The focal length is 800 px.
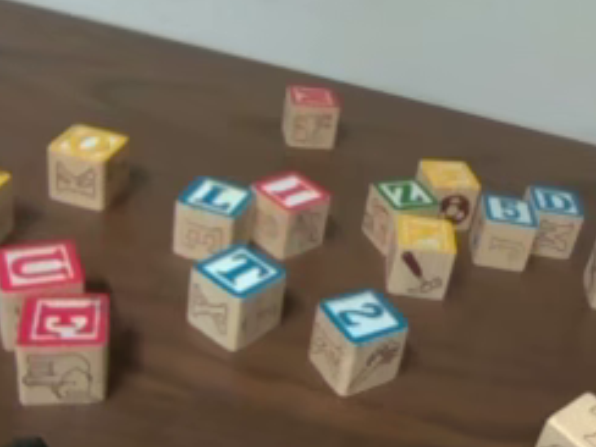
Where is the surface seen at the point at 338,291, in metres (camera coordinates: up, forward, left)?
(-0.034, 0.403, -0.022)

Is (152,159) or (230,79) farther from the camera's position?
(230,79)

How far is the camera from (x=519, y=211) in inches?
16.86

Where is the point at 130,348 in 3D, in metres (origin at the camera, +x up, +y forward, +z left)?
(-0.053, 0.355, 0.068)

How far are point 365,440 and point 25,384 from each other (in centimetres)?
12.9

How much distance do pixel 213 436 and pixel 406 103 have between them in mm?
361

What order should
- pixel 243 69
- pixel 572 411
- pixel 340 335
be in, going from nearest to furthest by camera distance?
pixel 572 411 < pixel 340 335 < pixel 243 69

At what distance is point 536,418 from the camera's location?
0.34 meters

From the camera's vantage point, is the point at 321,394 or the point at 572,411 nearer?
the point at 572,411

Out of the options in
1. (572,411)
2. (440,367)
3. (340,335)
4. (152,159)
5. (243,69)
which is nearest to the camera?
(572,411)

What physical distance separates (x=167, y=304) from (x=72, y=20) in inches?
13.71

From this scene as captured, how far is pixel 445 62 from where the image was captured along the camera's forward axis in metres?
0.60

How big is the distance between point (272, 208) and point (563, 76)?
0.29m

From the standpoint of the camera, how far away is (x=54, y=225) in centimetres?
42.2

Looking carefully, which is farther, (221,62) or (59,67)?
(221,62)

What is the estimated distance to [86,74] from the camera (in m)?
0.57

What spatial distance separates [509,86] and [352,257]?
0.24 meters

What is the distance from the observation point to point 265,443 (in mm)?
317

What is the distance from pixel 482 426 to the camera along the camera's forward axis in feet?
1.10

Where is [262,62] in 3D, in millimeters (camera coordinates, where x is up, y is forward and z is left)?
(126, 636, 24)

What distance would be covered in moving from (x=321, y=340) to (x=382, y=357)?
27 mm

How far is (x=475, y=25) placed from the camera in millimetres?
579

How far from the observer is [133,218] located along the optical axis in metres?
0.43
